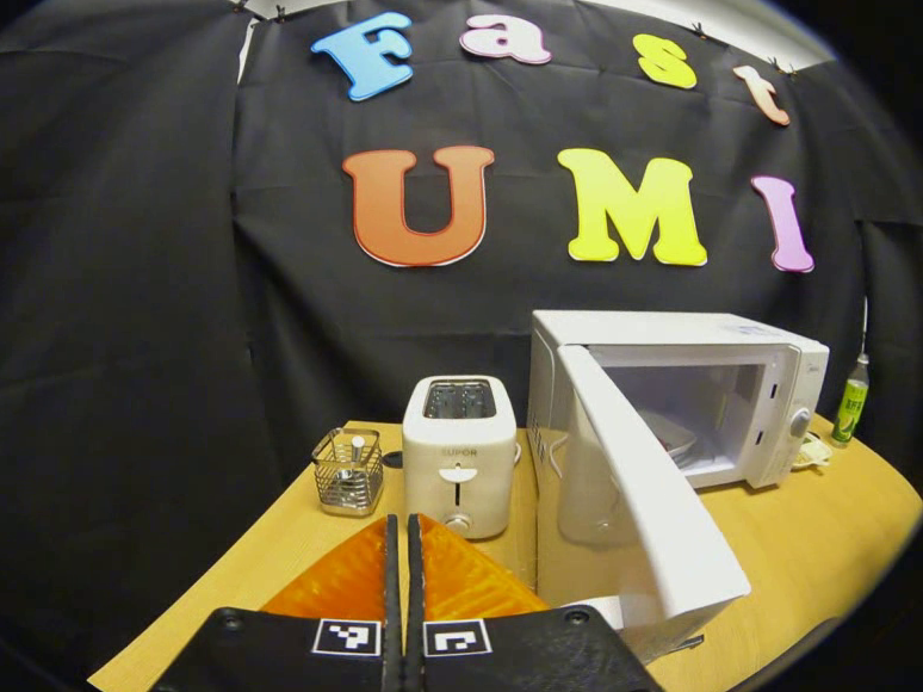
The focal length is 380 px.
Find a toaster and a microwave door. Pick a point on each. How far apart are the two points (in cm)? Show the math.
Toaster: at (458, 456), depth ≈ 36.0 cm
Microwave door: at (650, 493), depth ≈ 11.5 cm
Difference in the image plane ≈ 6.8 cm
Depth difference = 36.0 - 11.5 = 24.5 cm
Distance = sqrt(difference in the image plane^2 + depth difference^2) = sqrt(6.8^2 + 24.5^2) = 25.4 cm
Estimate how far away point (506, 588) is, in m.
0.081
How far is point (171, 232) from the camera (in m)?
0.601
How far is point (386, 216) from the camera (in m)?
0.716
